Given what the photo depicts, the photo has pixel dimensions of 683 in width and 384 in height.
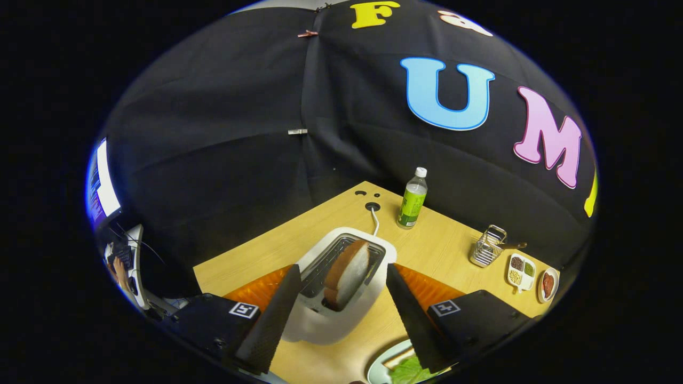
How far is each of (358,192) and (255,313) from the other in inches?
27.09

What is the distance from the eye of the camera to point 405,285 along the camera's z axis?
0.344ft

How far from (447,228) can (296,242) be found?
19.71 inches

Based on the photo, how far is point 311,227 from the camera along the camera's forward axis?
0.526 m

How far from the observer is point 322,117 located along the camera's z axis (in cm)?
77.8

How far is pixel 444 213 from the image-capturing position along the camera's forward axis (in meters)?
0.626

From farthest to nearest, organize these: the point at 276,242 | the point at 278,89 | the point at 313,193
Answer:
1. the point at 313,193
2. the point at 278,89
3. the point at 276,242

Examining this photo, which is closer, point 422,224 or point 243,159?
point 422,224

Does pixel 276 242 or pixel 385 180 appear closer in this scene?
pixel 276 242

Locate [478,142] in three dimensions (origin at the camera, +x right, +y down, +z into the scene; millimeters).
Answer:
(437, -216, 426)

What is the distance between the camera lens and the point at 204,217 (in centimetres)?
57.9

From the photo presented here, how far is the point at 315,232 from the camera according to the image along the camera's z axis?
50.6cm

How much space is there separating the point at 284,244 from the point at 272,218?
49.8 centimetres

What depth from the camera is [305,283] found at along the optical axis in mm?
191

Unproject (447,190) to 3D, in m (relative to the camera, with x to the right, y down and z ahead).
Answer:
(0.380, -0.037, 0.583)

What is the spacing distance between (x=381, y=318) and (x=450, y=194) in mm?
536

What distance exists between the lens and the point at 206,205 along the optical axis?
0.572 meters

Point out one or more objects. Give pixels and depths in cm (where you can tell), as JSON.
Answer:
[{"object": "pale plate", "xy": [380, 366]}, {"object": "small divided dish", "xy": [519, 270]}, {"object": "small bowl", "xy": [547, 284]}, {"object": "wire basket", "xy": [486, 247]}, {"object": "white toaster", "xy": [342, 298], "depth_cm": 16.3}, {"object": "green drink bottle", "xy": [412, 199], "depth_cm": 47.2}]
